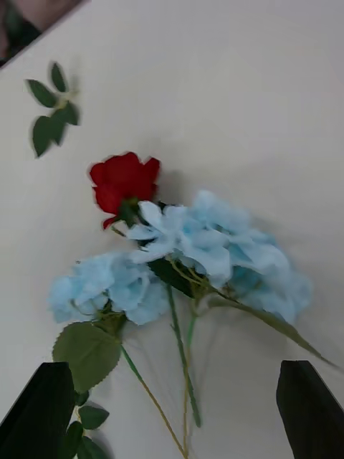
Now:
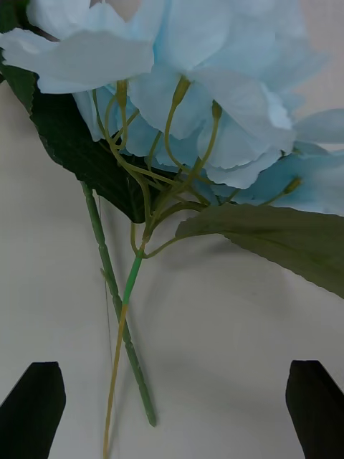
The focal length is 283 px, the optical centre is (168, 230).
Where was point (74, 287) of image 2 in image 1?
[158, 333]
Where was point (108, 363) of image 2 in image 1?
[175, 383]
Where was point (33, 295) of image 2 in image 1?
[137, 335]
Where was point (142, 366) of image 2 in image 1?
[194, 387]
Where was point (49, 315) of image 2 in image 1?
[145, 348]
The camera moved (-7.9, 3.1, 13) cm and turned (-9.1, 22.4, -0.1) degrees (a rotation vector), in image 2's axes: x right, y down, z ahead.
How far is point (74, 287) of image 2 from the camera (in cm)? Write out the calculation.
Same point in image 1: (158, 333)
Lens distortion: small
Without the rotation = (158, 333) rotated by (9.1, -22.4, 0.1) degrees = (42, 291)
Disparity in x = 42 - 74 = -32 px
Pixels from centre = 42 - 168 = -126 px
Depth = (focal length * move right - pixels from centre * move ahead) / disparity = (283 * (-7.9) - (-126) * 13) / (-32) = (-2235.7 - (-1638)) / (-32) = -597.7 / (-32) = 18.7 cm
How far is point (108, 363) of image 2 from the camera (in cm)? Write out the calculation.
Same point in image 1: (175, 383)
Lens distortion: small
Without the rotation = (175, 383) rotated by (9.1, -22.4, 0.1) degrees = (63, 337)
Disparity in x = 63 - 108 = -45 px
Pixels from centre = 63 - 168 = -105 px
Depth = (focal length * move right - pixels from centre * move ahead) / disparity = (283 * (-7.9) - (-105) * 13) / (-45) = (-2235.7 - (-1365)) / (-45) = -870.7 / (-45) = 19.3 cm
